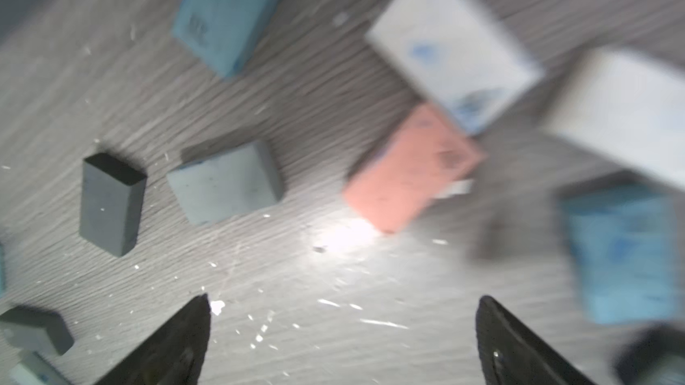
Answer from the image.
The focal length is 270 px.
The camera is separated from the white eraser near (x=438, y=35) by 0.076 m.
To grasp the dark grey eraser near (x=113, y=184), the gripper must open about 0.028 m.
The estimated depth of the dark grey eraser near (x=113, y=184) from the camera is 0.123 m.
